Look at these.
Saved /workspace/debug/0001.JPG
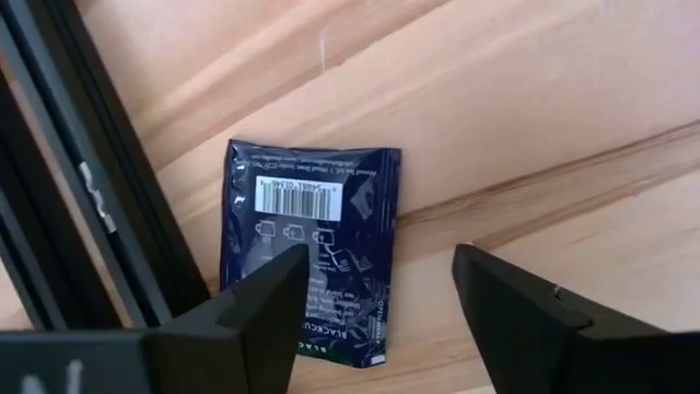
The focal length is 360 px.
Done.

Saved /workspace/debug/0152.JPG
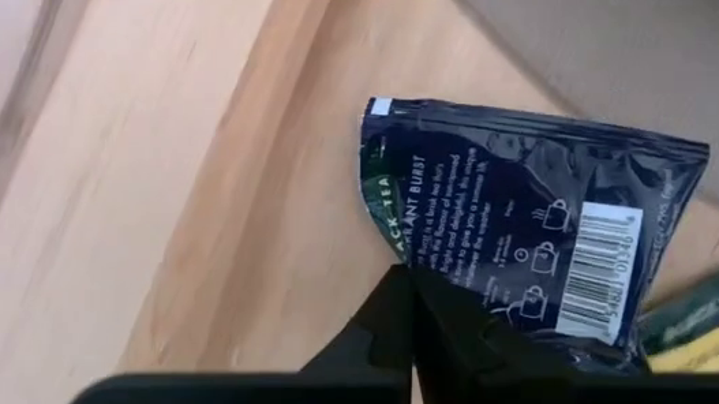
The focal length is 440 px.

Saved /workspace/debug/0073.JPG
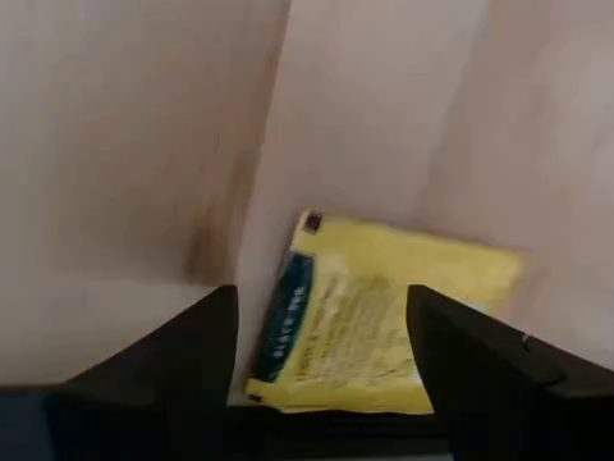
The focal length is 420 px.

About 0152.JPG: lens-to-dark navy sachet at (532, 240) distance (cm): 9
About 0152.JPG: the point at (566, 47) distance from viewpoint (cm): 10
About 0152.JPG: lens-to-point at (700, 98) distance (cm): 10
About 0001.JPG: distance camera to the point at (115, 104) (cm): 13
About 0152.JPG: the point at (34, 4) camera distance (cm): 11
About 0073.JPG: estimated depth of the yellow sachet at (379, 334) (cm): 13
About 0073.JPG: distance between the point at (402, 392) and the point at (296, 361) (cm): 4
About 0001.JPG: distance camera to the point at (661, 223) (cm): 9
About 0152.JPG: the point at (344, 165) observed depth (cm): 11
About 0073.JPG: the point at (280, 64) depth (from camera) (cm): 10
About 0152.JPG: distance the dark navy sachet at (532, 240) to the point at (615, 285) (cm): 2
